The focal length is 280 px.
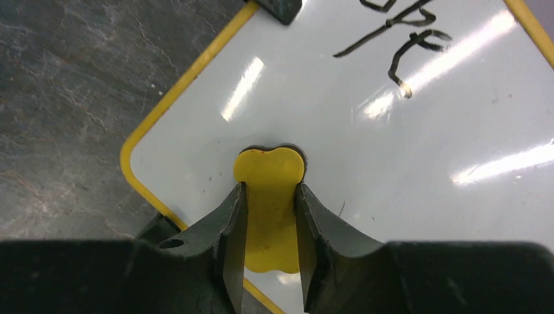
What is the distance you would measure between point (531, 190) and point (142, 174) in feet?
0.710

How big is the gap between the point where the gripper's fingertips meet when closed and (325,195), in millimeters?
33

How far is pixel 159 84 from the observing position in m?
0.210

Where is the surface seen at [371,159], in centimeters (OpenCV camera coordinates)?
(5.2, 0.1, 15.4)

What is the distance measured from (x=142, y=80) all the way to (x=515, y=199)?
248 millimetres

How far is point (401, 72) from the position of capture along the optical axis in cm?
13.9

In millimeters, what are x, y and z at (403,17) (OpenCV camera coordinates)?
(61, -66, 133)

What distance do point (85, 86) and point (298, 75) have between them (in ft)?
0.481

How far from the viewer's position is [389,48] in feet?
0.447

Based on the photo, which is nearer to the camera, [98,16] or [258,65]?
[258,65]

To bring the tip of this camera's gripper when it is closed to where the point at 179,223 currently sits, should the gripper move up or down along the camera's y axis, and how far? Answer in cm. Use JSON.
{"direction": "down", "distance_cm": 2.3}

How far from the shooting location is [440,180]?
154 mm

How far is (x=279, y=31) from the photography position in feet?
0.454

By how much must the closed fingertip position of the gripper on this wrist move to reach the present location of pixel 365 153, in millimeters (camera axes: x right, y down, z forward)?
(50, -19, 4)

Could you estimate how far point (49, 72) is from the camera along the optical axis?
18.1 centimetres

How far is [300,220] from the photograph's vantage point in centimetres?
11.3

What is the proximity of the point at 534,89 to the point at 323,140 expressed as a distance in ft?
0.340

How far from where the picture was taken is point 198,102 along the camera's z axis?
0.495 ft

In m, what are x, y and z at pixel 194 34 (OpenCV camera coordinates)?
(-0.067, -0.101, 0.230)

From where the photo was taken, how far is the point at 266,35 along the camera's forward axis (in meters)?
0.139

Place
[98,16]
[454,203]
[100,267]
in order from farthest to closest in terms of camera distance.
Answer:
[98,16]
[454,203]
[100,267]

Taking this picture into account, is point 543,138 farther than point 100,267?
Yes

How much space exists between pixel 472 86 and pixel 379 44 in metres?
0.050

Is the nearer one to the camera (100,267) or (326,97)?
(100,267)

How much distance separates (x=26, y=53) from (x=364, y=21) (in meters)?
0.205

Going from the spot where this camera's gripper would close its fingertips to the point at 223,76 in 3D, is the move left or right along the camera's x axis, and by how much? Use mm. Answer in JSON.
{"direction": "left", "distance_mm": 25}

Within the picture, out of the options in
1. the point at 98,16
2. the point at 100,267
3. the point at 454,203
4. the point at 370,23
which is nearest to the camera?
the point at 100,267
